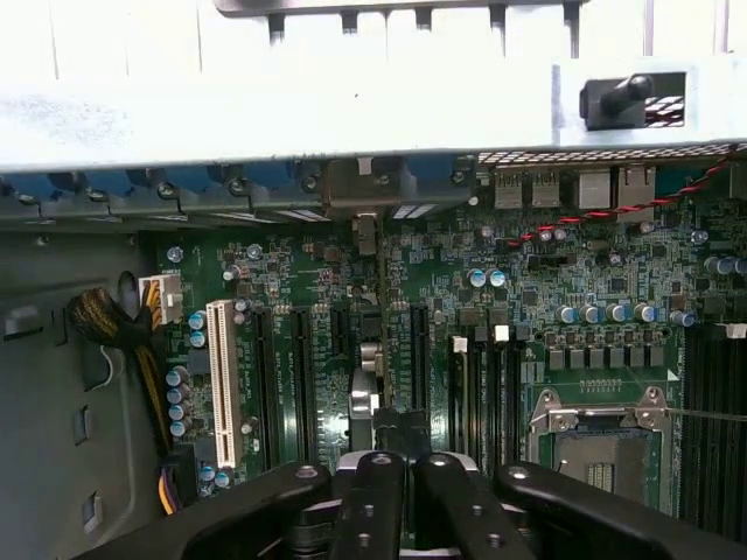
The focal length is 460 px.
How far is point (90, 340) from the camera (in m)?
0.174
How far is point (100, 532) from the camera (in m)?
0.196
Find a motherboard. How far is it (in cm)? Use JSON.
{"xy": [538, 349], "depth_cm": 24.0}
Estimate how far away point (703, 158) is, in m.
0.196
